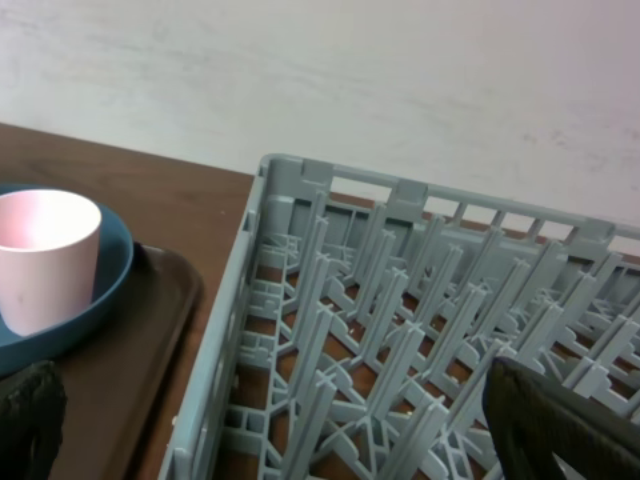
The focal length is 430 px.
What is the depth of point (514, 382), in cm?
8.5
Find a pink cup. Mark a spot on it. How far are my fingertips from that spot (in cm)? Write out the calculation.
Where the fingertips would meet: pixel (263, 397), depth ≈ 9.5 cm
Pink cup: pixel (35, 226), depth ≈ 30.3 cm
Ahead = object depth - fingertip depth = 30.3 - 9.5 = 20.8 cm
Right of the fingertips ≈ -16.1 cm
Down from the fingertips ≈ -4.3 cm
Distance = √(ahead² + right² + down²) = √(20.8² + (-16.1)² + (-4.3)²) = 26.7 cm
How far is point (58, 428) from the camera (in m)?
0.09
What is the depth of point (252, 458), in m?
0.24
